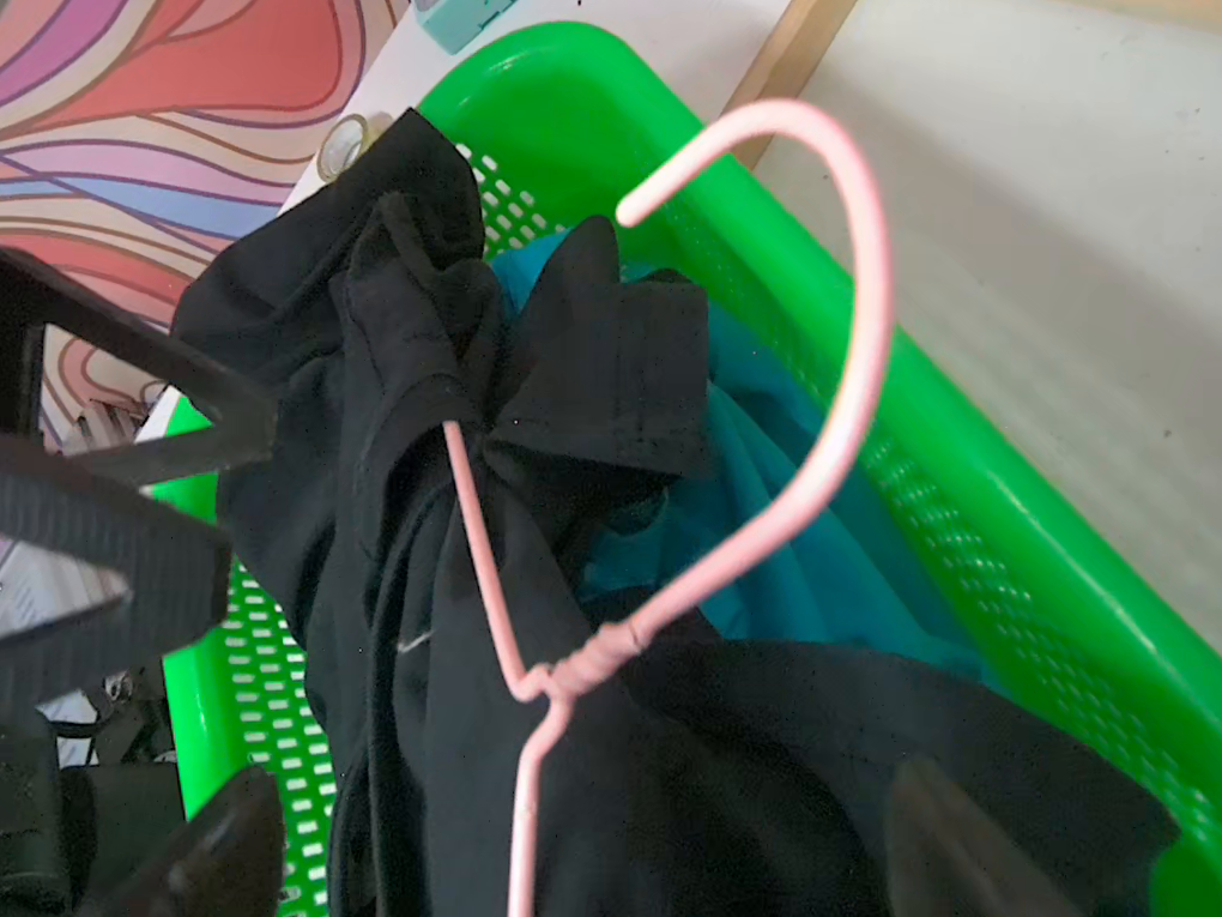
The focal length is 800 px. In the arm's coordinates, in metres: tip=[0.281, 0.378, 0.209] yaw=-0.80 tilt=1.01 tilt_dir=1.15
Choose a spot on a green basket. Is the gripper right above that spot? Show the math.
Green basket: pixel (1157, 664)
Where the gripper would land: (853, 794)
Error right in the image ≈ 0.060 m
Error up in the image ≈ 0.022 m
Image right, in the arm's axes = (cos(yaw), sin(yaw)) = (cos(-0.80), sin(-0.80)) = (0.697, -0.717)
Image up, in the arm's axes = (-sin(yaw), cos(yaw)) = (0.717, 0.697)
Move = error right × image right + error up × image up = 0.060 × (0.697, -0.717) + 0.022 × (0.717, 0.697) = (0.058, -0.028) m
Target = tip + move = (0.281, 0.378) + (0.058, -0.028) = (0.339, 0.350) m
Distance to move = √(0.058² + (-0.028)²) = 0.064 m
Lined up (within 0.02 m)? 0.064 ≥ 0.02, so no
